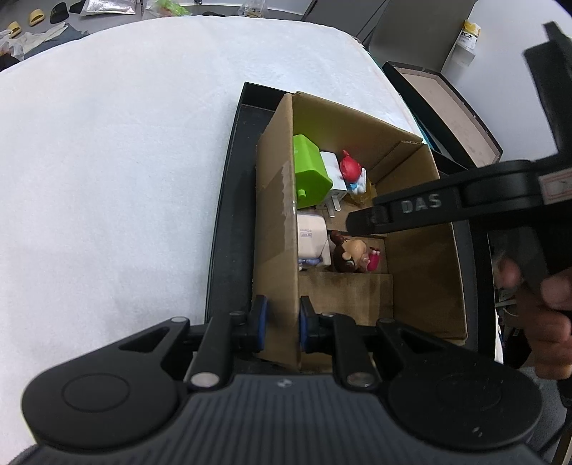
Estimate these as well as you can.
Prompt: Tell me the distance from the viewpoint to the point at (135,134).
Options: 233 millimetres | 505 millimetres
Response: 233 millimetres

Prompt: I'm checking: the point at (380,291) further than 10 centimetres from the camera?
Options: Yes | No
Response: Yes

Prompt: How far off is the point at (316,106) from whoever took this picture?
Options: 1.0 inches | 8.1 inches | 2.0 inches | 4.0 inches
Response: 8.1 inches

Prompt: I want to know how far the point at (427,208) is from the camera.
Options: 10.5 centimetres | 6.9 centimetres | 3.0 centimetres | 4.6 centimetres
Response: 10.5 centimetres

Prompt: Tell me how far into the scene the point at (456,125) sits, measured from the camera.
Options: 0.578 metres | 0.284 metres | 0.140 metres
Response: 0.578 metres

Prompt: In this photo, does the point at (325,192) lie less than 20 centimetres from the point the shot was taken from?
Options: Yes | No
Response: No

